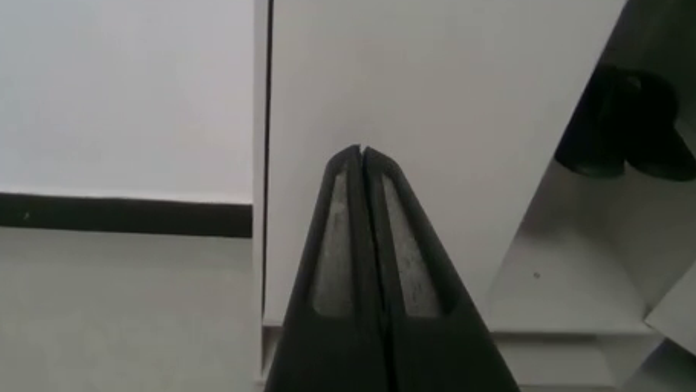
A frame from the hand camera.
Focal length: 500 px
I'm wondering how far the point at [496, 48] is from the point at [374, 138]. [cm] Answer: The point at [496, 48] lies at a distance from the point at [374, 138] of about 10.0 centimeters.
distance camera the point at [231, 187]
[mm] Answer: Looking through the camera, the point at [231, 187] is about 697 millimeters away.
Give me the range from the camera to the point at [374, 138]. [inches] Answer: From the viewpoint of this photo, the point at [374, 138] is 14.2 inches away.
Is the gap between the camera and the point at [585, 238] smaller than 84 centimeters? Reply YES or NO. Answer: YES
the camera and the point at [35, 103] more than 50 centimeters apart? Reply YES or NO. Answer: YES
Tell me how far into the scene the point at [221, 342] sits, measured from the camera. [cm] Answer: The estimated depth of the point at [221, 342] from the camera is 62.8 centimeters.
